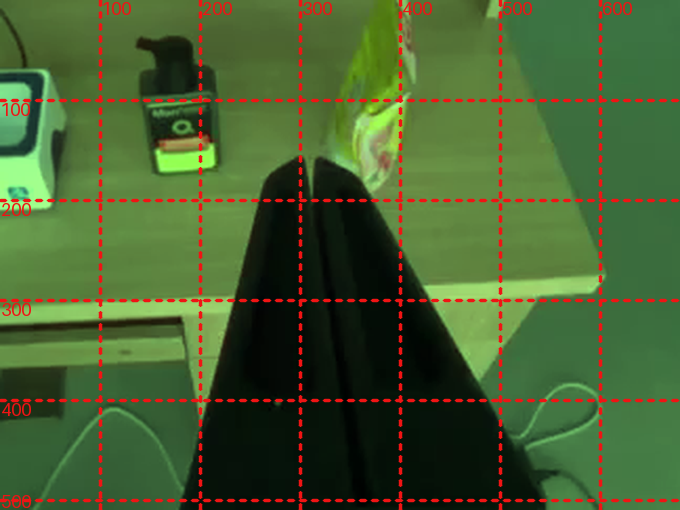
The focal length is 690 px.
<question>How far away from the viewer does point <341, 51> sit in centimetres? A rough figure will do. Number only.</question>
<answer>72</answer>
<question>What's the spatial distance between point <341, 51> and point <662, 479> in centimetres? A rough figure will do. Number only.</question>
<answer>108</answer>
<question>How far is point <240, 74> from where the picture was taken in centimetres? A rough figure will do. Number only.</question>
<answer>69</answer>
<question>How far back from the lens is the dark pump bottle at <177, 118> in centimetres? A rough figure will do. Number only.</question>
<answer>55</answer>
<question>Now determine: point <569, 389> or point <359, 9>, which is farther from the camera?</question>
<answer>point <569, 389></answer>
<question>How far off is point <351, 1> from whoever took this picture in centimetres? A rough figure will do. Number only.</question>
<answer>76</answer>
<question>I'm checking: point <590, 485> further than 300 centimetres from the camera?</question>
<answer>No.</answer>
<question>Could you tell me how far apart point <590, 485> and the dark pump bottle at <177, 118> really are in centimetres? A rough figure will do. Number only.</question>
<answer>114</answer>
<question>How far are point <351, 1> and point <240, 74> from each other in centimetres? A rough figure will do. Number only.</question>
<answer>17</answer>
